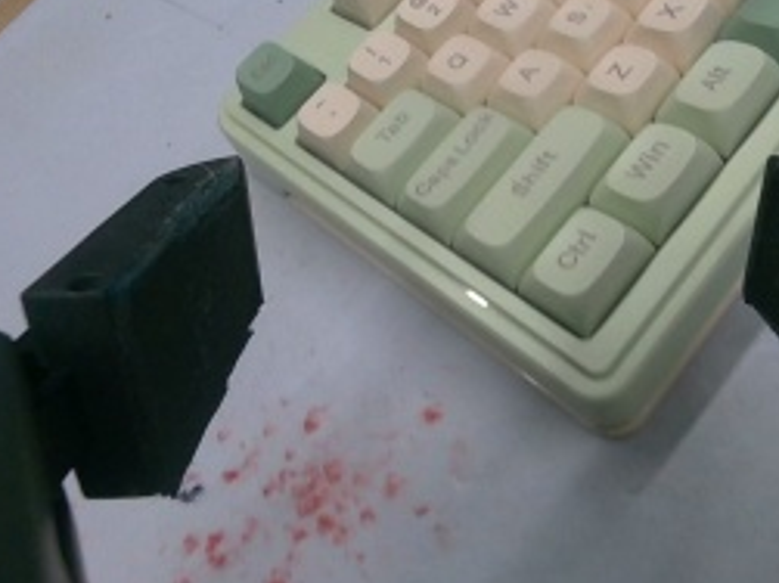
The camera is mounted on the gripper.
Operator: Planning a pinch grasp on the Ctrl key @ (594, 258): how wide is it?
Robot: 0.017 metres
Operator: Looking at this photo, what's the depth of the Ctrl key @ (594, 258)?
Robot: 0.127 metres
